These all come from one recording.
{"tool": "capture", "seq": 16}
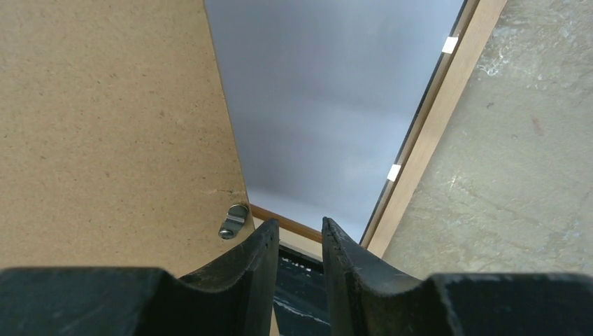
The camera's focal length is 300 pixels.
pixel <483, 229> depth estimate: 256 millimeters.
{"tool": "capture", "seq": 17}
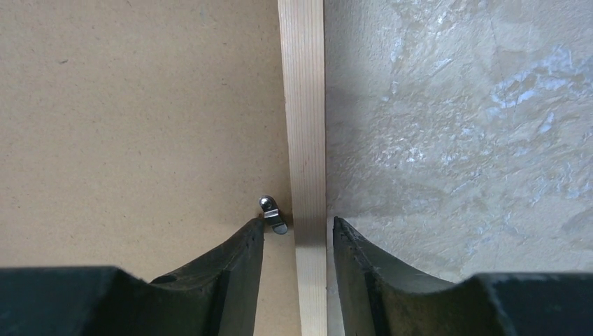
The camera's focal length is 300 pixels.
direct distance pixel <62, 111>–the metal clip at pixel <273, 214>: 108 millimeters.
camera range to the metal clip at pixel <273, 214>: 154 millimeters.
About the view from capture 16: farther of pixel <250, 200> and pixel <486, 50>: Pixel <250, 200>.
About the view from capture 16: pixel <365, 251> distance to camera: 98 millimeters.
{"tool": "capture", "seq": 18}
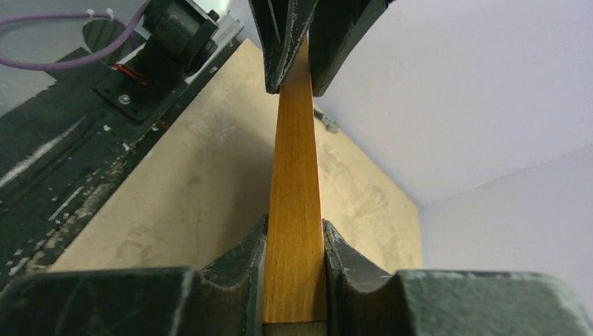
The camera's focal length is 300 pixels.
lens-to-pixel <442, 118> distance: 747 millimeters.
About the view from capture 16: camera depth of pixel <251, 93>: 266 millimeters.
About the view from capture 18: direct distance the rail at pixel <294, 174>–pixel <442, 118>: 717 millimeters.
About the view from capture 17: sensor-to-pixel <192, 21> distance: 118 millimeters.
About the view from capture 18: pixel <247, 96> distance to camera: 601 millimeters.
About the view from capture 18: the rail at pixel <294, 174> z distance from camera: 136 millimeters.
